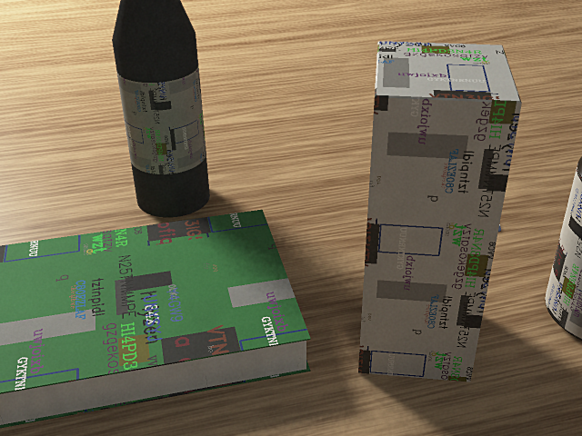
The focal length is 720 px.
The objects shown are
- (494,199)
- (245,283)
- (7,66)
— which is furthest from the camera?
(7,66)

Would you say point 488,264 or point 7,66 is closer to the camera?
point 488,264

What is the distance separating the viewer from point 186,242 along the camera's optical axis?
0.50 meters

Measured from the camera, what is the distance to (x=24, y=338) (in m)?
0.42

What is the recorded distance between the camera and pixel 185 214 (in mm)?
575

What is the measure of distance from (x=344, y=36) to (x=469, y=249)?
58.9 centimetres

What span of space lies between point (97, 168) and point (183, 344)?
0.902 ft

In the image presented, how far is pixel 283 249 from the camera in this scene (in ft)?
1.76

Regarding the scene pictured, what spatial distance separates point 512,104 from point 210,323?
214 millimetres

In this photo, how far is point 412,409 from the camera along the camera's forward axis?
0.41 m

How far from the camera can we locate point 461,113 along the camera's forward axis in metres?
0.33

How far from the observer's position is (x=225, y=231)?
20.03 inches

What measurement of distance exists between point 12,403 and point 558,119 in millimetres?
558

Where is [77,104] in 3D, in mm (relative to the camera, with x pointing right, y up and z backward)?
(-222, 118, -748)

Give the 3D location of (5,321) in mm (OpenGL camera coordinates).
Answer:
(-172, -62, -433)

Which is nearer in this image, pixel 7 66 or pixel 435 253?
pixel 435 253

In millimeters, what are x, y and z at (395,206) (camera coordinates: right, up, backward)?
(52, 6, -362)

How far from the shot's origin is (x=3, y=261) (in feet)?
1.58

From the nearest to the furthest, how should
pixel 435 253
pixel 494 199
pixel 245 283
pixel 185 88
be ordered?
pixel 494 199 < pixel 435 253 < pixel 245 283 < pixel 185 88

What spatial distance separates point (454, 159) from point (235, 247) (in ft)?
0.64

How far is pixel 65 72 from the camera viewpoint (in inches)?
32.32

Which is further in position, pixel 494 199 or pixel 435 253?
pixel 435 253

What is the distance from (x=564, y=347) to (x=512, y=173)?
214 millimetres
